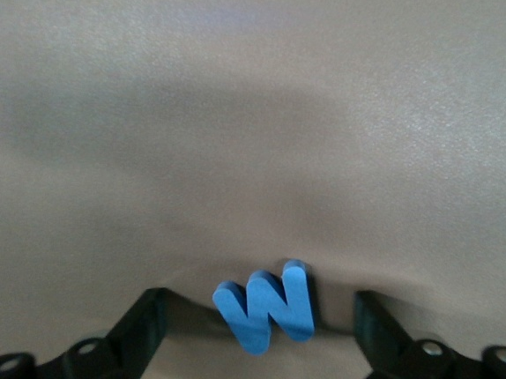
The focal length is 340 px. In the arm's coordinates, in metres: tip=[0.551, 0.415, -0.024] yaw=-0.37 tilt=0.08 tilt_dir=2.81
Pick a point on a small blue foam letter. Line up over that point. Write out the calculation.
Small blue foam letter: pixel (285, 304)
Spot straight below the gripper: (261, 293)
Gap right in the image ≈ 0.014 m
Gap up in the image ≈ 0.009 m (measured in the arm's xy plane; from this camera angle, the point appears below the landing spot)
Image right, in the arm's axes = (cos(yaw), sin(yaw)) = (cos(-0.37), sin(-0.37)) = (0.932, -0.362)
Image up, in the arm's axes = (-sin(yaw), cos(yaw)) = (0.362, 0.932)
Move = gap right · image right + gap up · image up = 0.014 · (0.932, -0.362) + 0.009 · (0.362, 0.932) = (0.016, 0.003) m
Goal = tip + move = (0.551, 0.415) + (0.016, 0.003) = (0.567, 0.418) m
Length of the move = √(0.016² + 0.003²) = 0.016 m
Lined up before the move (within 0.02 m)? 0.016 < 0.02, so yes
